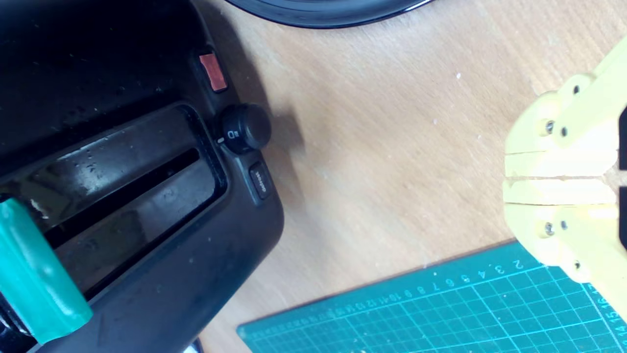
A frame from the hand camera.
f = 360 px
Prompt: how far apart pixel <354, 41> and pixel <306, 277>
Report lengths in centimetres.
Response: Around 24.9 cm.

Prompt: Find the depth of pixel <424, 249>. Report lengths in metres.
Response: Its depth is about 0.308 m.

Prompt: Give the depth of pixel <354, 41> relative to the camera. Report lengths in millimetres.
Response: The camera is 256 mm from pixel <354, 41>.

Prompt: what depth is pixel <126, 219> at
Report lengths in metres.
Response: Estimated at 0.197 m.

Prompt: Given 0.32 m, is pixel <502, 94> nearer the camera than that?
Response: yep

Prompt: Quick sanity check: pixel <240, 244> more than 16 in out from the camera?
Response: nope

